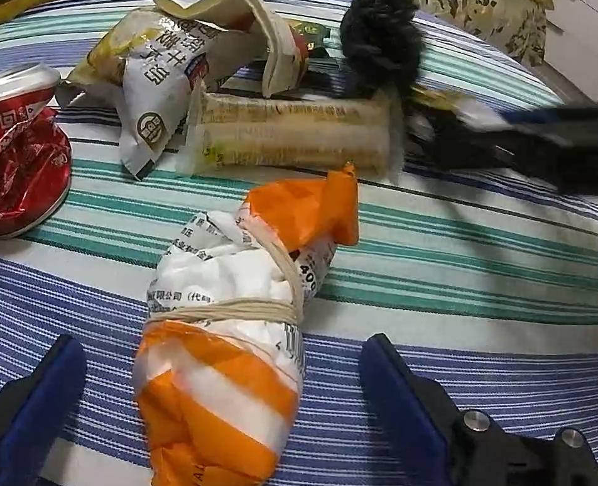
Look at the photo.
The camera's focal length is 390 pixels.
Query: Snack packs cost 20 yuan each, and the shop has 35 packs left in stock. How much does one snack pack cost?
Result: 20 yuan
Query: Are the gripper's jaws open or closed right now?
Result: Open
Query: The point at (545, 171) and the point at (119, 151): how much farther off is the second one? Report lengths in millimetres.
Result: 43
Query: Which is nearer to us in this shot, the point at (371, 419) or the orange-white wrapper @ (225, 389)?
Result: orange-white wrapper @ (225, 389)
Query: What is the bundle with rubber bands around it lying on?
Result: A striped cloth
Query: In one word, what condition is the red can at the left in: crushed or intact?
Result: Crushed
